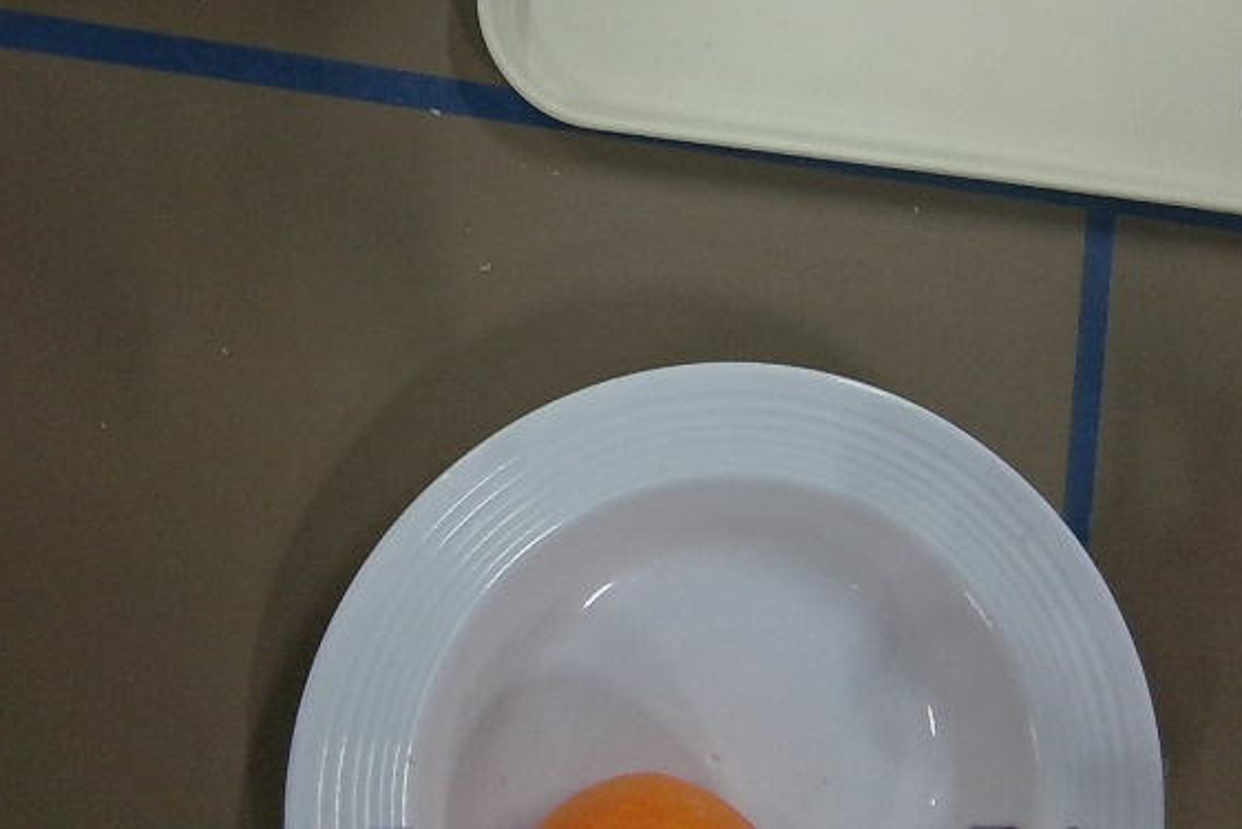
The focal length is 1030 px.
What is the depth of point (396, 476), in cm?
28.7
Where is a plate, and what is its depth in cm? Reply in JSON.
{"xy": [759, 584], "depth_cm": 28.7}
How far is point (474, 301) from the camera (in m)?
0.292
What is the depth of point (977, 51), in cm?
31.7
